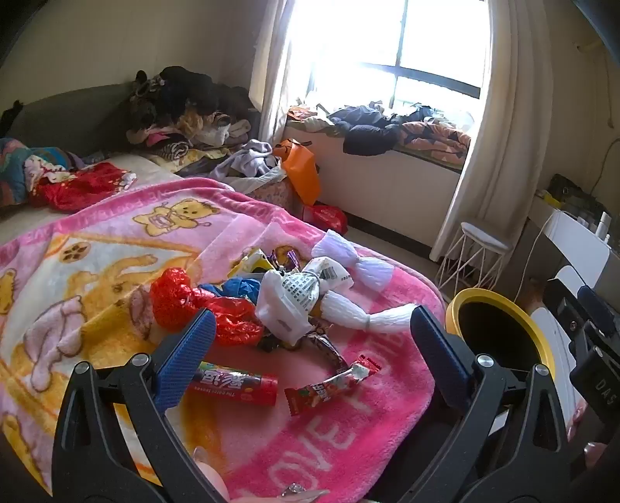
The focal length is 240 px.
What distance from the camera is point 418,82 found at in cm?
168.5

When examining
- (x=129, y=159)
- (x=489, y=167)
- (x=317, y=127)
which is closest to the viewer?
(x=489, y=167)

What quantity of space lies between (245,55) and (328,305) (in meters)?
2.46

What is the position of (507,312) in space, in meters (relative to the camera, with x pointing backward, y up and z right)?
(-0.367, -0.141, 0.422)

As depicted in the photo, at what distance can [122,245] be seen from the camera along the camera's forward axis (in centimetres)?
38.2

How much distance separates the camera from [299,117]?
5.849 feet

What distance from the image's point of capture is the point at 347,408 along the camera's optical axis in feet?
0.69

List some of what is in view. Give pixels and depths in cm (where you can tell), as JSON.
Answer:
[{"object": "red candy tube", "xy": [240, 385], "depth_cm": 19.1}, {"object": "red snack wrapper", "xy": [329, 387], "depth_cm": 21.1}, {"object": "white printed plastic bag", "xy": [295, 298], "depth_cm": 25.4}, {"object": "crumpled red foil bag", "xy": [182, 298], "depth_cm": 24.0}, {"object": "sofa", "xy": [71, 118]}, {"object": "orange bag", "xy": [302, 170], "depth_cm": 154.2}]

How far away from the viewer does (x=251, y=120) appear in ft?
5.62

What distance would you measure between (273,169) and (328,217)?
0.49 meters

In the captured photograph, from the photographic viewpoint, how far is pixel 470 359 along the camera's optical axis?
6.6 cm

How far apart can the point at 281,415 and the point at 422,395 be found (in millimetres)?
184

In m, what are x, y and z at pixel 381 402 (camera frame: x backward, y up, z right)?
(-0.220, -0.177, 0.081)

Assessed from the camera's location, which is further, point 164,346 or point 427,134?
point 427,134

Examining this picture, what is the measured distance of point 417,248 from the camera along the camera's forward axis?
159.6 centimetres

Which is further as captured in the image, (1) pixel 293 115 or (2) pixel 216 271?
(1) pixel 293 115

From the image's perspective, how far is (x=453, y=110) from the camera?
1298 millimetres

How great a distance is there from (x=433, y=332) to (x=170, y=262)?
40.6 cm
